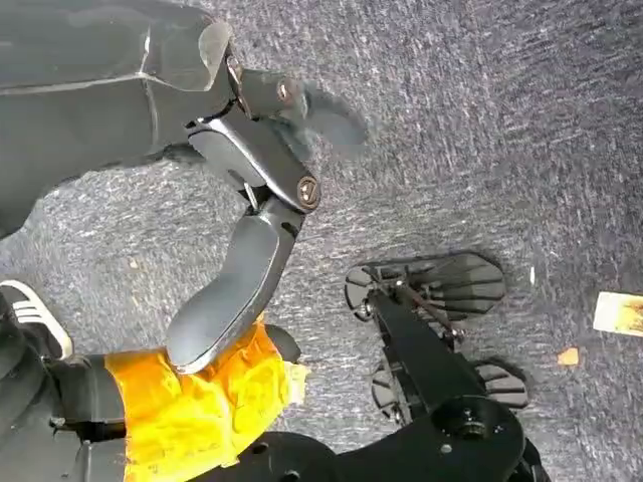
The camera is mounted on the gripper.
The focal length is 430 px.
Distance from the card at (636,316) to point (592,418)? Roughly is fine. Use a full sentence. Answer: The real-world distance between point (592,418) and the card at (636,316) is approximately 6 inches.
9.7 inches — is point (592,418) closer than that to the camera? (Y/N) Answer: N
What is the distance between the camera and the card at (636,316)? Roughly is fine. Use a full sentence. Answer: The photo places the card at (636,316) at a depth of 22 inches.
Length of the straight line joining point (533,166) and point (536,324)? Roughly is fine. Use a full sentence. Answer: The real-world distance between point (533,166) and point (536,324) is approximately 9 inches.
Looking at this photo, would you say point (431,282) is nearer to the camera than point (636,26)? (Y/N) Answer: N
